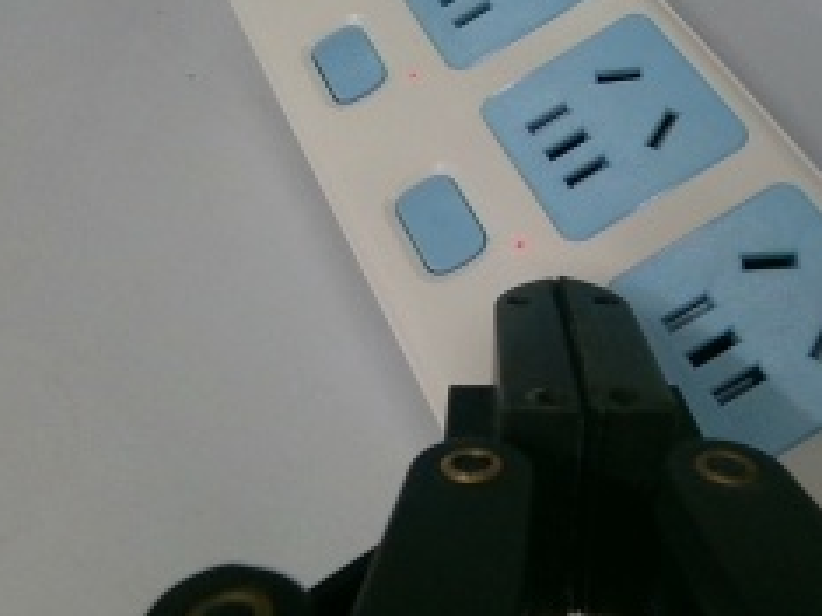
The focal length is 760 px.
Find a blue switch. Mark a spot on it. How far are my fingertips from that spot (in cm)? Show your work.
Where the fingertips would meet: at (537, 345), depth ≈ 11.2 cm
Blue switch: at (348, 61), depth ≈ 14.6 cm
Ahead = object depth − fingertip depth = 14.6 − 11.2 = 3.4 cm
Right of the fingertips ≈ -3.4 cm
Down from the fingertips ≈ -5.2 cm
Distance = √(ahead² + right² + down²) = √(3.4² + (-3.4)² + (-5.2)²) = 7.1 cm
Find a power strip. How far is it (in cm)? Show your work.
Pixel: (536, 141)
Edge pixels: (417, 380), (743, 89)
Apparent size = √((743 − 417)² + (380 − 89)²) = 437 px
True size ≈ 7.1 cm
Depth = focal length × true size / apparent size = 760 × 7.1 / 437 = 12.3 cm
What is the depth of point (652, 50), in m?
0.130
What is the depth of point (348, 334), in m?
0.151
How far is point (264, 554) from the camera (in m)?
0.139
